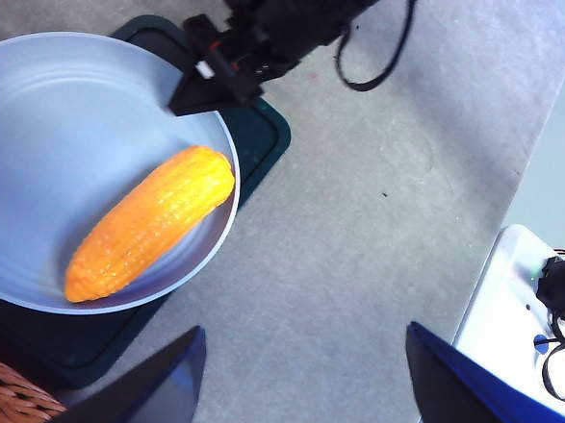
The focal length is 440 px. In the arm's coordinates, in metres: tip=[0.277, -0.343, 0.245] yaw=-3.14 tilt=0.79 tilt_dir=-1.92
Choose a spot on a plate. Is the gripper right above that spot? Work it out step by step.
Plate: at (85, 124)
Going straight down, the gripper lands at: (209, 378)
Gap right in the picture ~ -0.110 m
Gap up in the picture ~ 0.183 m
Picture right, in the arm's axes = (cos(yaw), sin(yaw)) = (cos(-3.14), sin(-3.14)) = (-1.000, -0.002)
Picture up, in the arm's axes = (-sin(yaw), cos(yaw)) = (0.002, -1.000)
Move = gap right * picture right + gap up * picture up = -0.110 * (-1.000, -0.002) + 0.183 * (0.002, -1.000) = (0.110, -0.183) m
Goal = tip + move = (0.277, -0.343) + (0.110, -0.183) = (0.387, -0.526) m
Length of the move = sqrt(0.110**2 + (-0.183)**2) = 0.214 m
Lined up (within 0.02 m)? 0.214 >= 0.02, so no
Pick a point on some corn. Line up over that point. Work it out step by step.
Corn: at (192, 183)
Going straight down, the gripper lands at: (209, 378)
Gap right in the picture ~ -0.029 m
Gap up in the picture ~ 0.127 m
Picture right, in the arm's axes = (cos(yaw), sin(yaw)) = (cos(-3.14), sin(-3.14)) = (-1.000, -0.002)
Picture up, in the arm's axes = (-sin(yaw), cos(yaw)) = (0.002, -1.000)
Move = gap right * picture right + gap up * picture up = -0.029 * (-1.000, -0.002) + 0.127 * (0.002, -1.000) = (0.029, -0.127) m
Goal = tip + move = (0.277, -0.343) + (0.029, -0.127) = (0.306, -0.470) m
Length of the move = sqrt(0.029**2 + (-0.127)**2) = 0.130 m
Lined up already (within 0.02 m)? 0.130 >= 0.02, so no
